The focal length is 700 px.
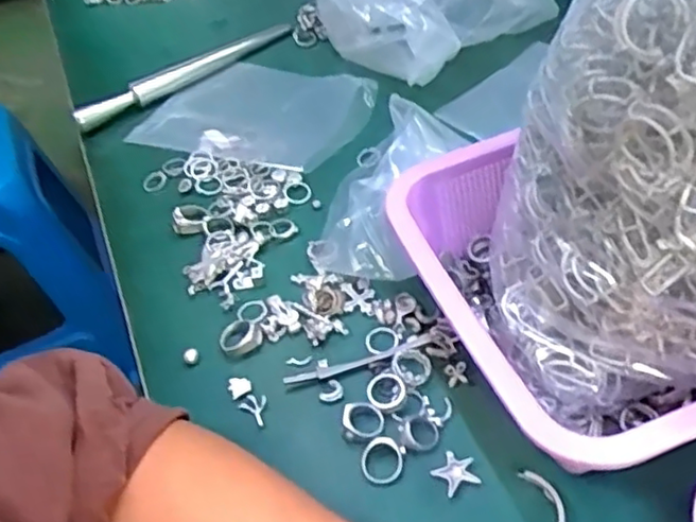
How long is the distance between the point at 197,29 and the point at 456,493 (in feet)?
1.90

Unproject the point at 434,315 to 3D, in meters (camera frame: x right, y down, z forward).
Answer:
(0.056, 0.035, 0.454)

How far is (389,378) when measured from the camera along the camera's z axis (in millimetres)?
425

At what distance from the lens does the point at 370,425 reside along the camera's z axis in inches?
16.11

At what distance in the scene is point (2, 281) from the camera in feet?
4.58

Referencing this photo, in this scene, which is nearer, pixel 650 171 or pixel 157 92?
pixel 650 171

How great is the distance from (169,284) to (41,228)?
0.66 metres

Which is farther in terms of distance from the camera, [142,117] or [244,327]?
[142,117]

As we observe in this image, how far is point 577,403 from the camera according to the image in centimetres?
35.7

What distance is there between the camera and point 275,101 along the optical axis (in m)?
0.64

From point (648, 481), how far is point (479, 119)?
36.1cm

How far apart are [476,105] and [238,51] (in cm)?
23.1

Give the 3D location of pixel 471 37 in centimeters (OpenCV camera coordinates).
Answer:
(10.6, -19.1, 60.0)

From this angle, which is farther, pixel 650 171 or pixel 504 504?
pixel 504 504

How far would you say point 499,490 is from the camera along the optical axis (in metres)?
0.38

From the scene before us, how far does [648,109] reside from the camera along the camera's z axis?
0.25 metres

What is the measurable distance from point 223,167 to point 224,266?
4.30 inches

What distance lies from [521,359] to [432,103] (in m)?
0.29

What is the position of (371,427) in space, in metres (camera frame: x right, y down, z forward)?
(0.014, 0.097, 0.409)

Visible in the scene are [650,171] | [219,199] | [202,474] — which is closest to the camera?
[650,171]

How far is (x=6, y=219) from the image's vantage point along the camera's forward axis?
1020 mm

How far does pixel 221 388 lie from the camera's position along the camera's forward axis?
43.9cm

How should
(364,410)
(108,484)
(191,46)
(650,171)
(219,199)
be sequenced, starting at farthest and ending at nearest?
(191,46) → (219,199) → (364,410) → (108,484) → (650,171)
